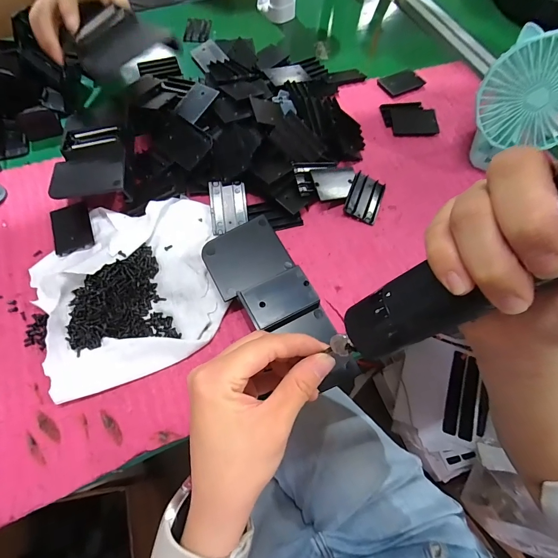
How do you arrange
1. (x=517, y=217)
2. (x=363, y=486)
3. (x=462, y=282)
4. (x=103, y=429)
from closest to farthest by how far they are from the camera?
(x=517, y=217) < (x=462, y=282) < (x=103, y=429) < (x=363, y=486)

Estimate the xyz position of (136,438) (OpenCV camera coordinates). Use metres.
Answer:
(-0.111, 0.124, 0.268)

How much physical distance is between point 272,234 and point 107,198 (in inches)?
7.28

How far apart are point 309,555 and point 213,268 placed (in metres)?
0.337

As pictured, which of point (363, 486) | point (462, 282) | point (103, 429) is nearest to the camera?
point (462, 282)

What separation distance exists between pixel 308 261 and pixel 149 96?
11.84 inches

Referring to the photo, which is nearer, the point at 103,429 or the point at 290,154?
the point at 103,429

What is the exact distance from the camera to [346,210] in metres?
0.358

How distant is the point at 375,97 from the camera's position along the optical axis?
442mm

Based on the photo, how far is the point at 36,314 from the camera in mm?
304

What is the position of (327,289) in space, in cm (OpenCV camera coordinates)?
(4.5, 1.0, 32.4)

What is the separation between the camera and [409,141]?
16.40 inches

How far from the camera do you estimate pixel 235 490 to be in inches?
7.50

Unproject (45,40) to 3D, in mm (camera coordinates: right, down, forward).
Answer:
(-230, -235, 340)

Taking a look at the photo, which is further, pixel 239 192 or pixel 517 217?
pixel 239 192

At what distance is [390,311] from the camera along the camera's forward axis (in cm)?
17.5

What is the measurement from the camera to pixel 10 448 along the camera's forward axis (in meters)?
0.261

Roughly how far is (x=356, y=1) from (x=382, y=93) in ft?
1.004

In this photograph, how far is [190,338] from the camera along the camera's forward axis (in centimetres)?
29.1

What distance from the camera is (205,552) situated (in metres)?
0.194

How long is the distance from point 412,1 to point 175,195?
1.745 ft

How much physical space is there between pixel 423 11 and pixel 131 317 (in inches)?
25.49
